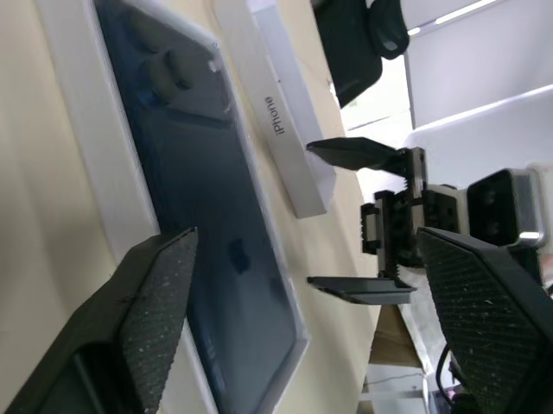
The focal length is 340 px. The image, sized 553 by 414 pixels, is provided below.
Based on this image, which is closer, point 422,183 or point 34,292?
point 34,292

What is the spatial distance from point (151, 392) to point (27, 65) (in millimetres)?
103

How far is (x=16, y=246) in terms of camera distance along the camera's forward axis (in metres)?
0.09

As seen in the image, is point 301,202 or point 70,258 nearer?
point 70,258

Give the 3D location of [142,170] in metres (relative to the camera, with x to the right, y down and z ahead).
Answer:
(-0.044, -0.013, 0.112)

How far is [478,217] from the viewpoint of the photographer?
0.640 feet

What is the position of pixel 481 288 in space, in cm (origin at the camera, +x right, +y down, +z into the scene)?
(4.3, 1.7, 7.1)

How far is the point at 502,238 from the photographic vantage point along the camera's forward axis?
0.18 m

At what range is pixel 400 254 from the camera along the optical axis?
0.22 m

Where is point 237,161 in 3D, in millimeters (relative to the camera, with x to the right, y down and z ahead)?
(-21, -25, 180)

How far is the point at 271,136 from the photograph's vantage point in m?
0.28

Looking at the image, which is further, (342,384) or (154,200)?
(342,384)

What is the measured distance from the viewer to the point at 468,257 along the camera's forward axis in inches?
3.01

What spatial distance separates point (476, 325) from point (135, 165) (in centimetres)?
10.3

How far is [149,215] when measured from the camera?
0.11 m

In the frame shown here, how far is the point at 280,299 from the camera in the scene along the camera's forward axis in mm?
186

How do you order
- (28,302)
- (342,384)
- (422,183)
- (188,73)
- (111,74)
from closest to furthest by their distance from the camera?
1. (28,302)
2. (111,74)
3. (188,73)
4. (422,183)
5. (342,384)

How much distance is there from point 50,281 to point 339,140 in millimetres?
166

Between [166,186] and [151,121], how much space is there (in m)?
0.03

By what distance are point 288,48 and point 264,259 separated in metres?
0.23

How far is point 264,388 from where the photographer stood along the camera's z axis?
0.472 ft

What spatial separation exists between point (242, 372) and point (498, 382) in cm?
9.1

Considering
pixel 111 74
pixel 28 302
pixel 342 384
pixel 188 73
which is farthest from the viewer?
pixel 342 384
